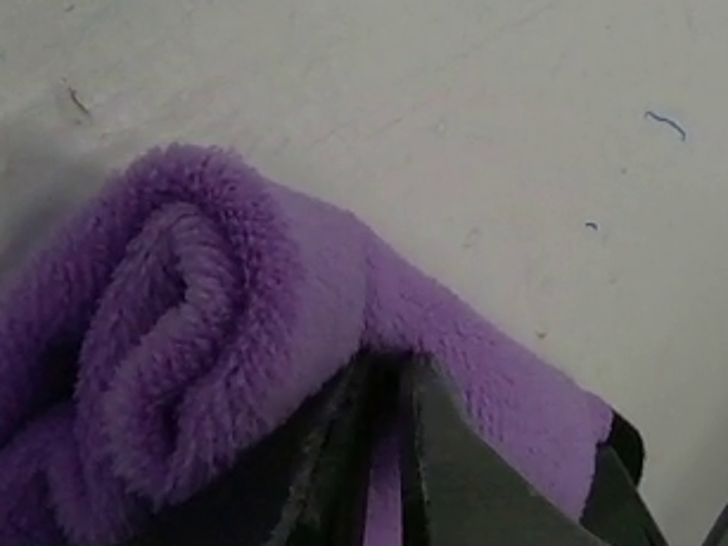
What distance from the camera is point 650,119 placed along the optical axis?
240 millimetres

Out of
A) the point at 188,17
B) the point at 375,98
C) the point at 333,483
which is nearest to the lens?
the point at 333,483

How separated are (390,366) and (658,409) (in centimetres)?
15.1

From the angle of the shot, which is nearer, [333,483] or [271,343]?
[333,483]

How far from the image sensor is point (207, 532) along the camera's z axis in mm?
81

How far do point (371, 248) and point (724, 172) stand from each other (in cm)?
17.2

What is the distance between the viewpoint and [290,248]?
0.121 metres

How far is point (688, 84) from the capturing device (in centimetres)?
25.2

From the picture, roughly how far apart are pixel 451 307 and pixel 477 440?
52mm

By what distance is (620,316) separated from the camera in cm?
24.0

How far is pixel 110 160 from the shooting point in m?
0.136

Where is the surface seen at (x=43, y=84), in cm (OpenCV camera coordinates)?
(-4.3, -2.6, 12.8)

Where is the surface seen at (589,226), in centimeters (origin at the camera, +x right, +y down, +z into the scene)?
(5.6, -1.1, 22.5)

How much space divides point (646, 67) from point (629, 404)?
0.090 m

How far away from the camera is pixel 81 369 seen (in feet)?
0.413

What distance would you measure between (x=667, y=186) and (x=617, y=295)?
37mm

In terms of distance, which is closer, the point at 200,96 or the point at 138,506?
the point at 138,506

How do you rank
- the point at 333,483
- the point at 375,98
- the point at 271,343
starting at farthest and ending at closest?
1. the point at 375,98
2. the point at 271,343
3. the point at 333,483

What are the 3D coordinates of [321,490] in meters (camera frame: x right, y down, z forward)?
(-0.004, 0.021, 0.092)

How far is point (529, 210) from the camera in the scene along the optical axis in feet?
0.678

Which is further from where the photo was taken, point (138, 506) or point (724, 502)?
point (724, 502)

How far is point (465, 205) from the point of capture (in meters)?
0.192

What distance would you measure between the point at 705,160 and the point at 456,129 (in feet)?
0.369
